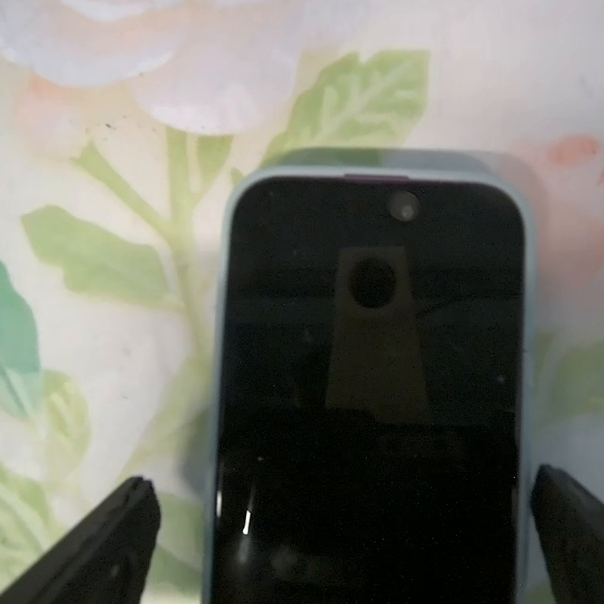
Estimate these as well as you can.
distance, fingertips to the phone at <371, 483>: 8 millimetres
